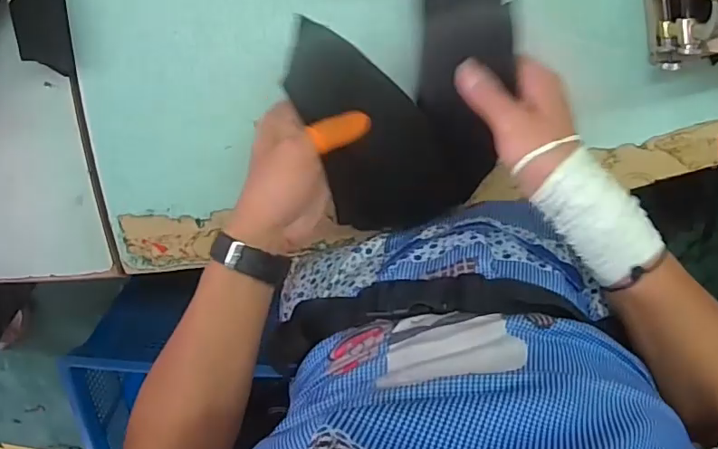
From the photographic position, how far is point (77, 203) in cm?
48.3

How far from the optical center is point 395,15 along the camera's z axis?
0.415 metres

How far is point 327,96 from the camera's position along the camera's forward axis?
0.390m

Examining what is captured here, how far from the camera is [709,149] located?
499 millimetres

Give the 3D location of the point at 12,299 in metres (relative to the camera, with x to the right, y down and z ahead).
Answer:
(-0.561, 0.154, 0.783)

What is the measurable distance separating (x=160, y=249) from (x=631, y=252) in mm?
392

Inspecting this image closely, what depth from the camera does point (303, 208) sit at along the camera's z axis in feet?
1.283

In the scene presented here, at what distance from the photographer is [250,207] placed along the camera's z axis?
1.237 feet

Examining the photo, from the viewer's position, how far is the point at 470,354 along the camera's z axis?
0.312 meters

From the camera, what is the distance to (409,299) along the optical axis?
357 mm

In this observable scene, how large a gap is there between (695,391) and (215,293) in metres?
0.331

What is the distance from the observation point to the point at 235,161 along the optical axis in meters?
0.465

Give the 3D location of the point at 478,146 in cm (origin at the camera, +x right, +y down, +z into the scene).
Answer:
(9.3, -5.9, 42.5)

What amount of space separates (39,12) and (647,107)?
56.5cm

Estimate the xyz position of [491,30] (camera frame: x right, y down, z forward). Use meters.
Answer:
(0.093, -0.132, 0.360)

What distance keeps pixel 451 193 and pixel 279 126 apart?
150 millimetres
